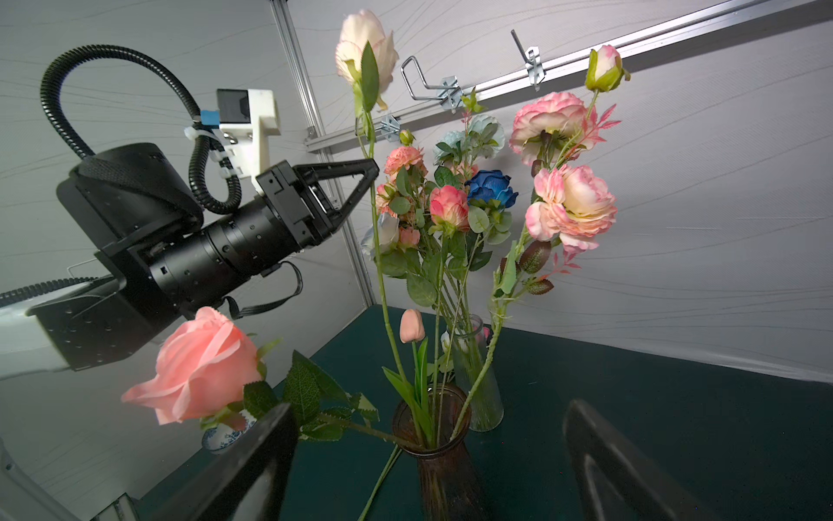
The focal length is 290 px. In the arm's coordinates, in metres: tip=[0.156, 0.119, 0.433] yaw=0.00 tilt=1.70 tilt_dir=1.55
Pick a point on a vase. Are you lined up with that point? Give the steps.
Vase: at (449, 483)
Going straight down, the gripper lands: below the image
Offset right in the image: about -0.030 m
Offset up in the image: about 0.183 m
Image right, in the arm's axes = (cos(yaw), sin(yaw)) = (cos(0.00), sin(0.00)) = (1.000, 0.000)
Image up, in the arm's axes = (-sin(yaw), cos(yaw)) = (0.000, 1.000)
Move = offset right * image right + offset up * image up = -0.030 * (1.000, 0.000) + 0.183 * (0.000, 1.000) = (-0.030, 0.183) m
New position = tip + move = (0.156, 0.119) + (-0.030, 0.183) = (0.126, 0.302) m
Length of the move = sqrt((-0.030)^2 + 0.183^2) = 0.185 m
Lined up (within 0.02 m)? 0.185 >= 0.02, so no
